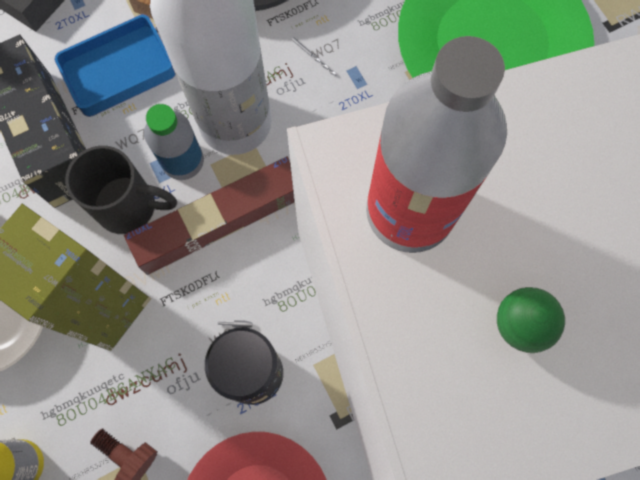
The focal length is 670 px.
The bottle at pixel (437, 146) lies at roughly 321 mm from the camera.
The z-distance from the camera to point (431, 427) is 437 mm.
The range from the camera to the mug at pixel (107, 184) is 775 mm.
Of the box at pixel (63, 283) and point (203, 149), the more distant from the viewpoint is point (203, 149).
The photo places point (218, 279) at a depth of 749 mm.
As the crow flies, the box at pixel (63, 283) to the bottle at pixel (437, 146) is 347 mm.
